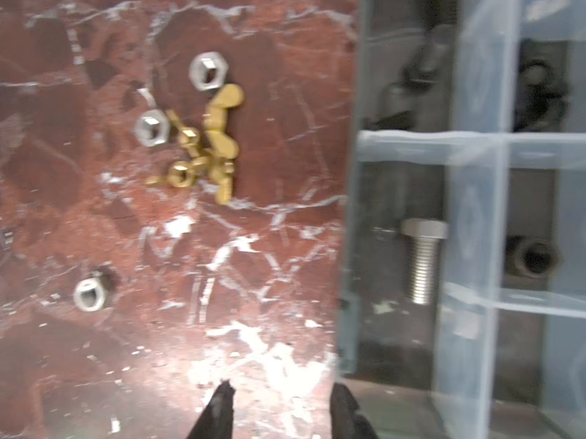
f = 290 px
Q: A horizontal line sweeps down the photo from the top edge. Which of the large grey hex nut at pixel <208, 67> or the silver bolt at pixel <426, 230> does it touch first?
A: the large grey hex nut
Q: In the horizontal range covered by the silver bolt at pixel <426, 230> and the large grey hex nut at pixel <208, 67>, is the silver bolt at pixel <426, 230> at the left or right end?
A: right
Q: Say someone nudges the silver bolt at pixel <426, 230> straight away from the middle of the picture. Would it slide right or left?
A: right
